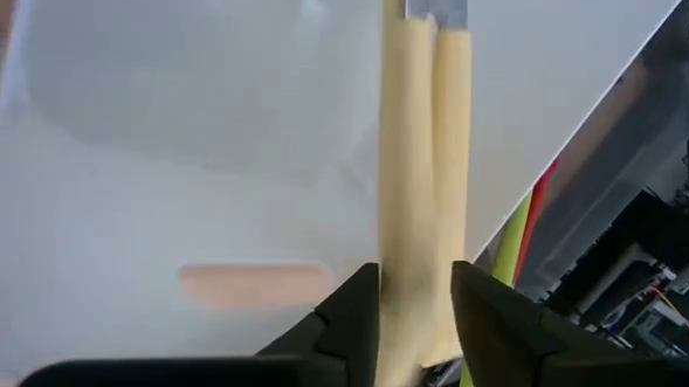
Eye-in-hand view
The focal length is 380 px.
1. Fingertips to the pale yellow handle @ column 450, row 94, what's the distance (centimetres)? Tell me briefly.
5 cm away.
